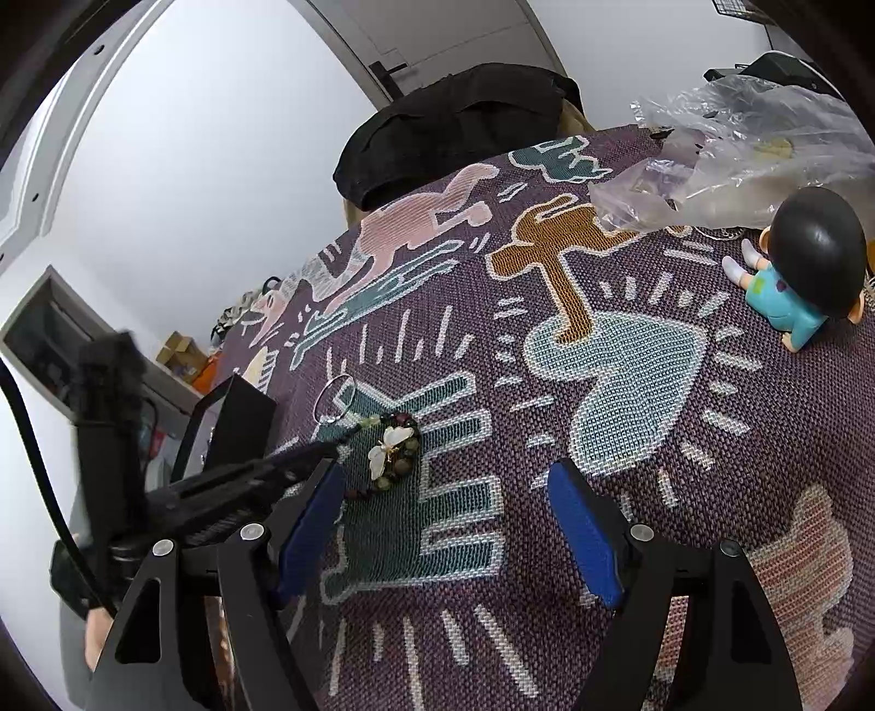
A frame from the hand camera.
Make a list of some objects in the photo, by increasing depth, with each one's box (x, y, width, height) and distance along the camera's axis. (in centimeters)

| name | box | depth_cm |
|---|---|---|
| black fabric bag | [333, 63, 249, 149] | 50.6 |
| cardboard box | [156, 331, 52, 53] | 197.7 |

